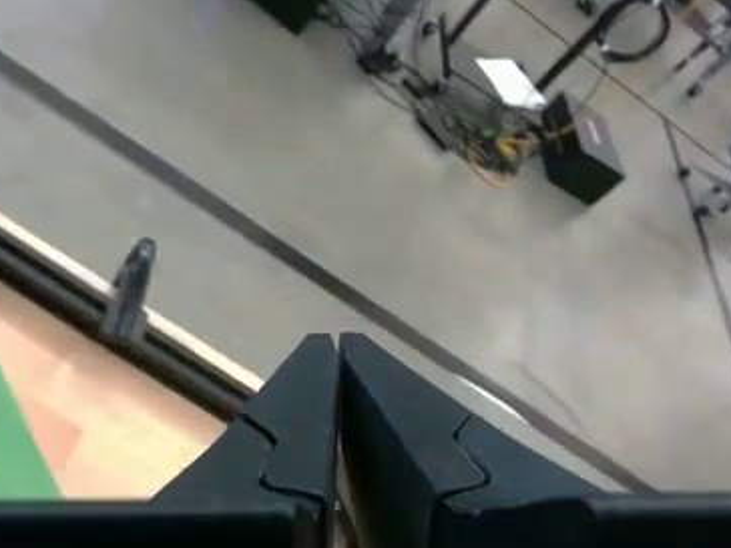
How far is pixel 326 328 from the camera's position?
68.88 inches

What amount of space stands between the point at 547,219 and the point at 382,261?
110.7cm

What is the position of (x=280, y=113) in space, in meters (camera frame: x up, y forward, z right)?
(0.550, 2.209, -0.294)

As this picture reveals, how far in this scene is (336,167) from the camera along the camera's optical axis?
2.222 metres

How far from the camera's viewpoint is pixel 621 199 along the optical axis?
348.4cm

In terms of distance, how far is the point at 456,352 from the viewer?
2016 mm

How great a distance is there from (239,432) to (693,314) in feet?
11.187

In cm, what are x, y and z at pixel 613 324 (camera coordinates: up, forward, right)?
(-19.3, 267.1, 95.3)

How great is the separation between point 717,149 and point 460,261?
3492mm

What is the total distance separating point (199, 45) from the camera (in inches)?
85.80

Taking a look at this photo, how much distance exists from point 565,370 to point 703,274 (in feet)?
5.314

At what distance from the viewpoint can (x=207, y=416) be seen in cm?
39.4

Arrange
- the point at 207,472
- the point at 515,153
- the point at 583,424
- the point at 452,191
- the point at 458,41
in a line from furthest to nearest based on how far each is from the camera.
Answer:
the point at 458,41
the point at 515,153
the point at 452,191
the point at 583,424
the point at 207,472

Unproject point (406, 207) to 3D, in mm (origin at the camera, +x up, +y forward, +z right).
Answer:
(234, 2326, 138)

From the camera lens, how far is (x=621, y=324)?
2.713 m

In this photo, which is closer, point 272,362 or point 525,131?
point 272,362

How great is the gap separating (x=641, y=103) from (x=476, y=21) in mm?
1817

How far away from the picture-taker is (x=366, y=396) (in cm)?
8.4

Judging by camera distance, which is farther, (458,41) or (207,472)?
(458,41)

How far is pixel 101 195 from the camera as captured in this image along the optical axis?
155.4cm

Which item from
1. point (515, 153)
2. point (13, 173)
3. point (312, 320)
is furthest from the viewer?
point (515, 153)

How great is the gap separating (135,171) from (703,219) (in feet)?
11.320

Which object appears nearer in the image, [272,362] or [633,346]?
[272,362]
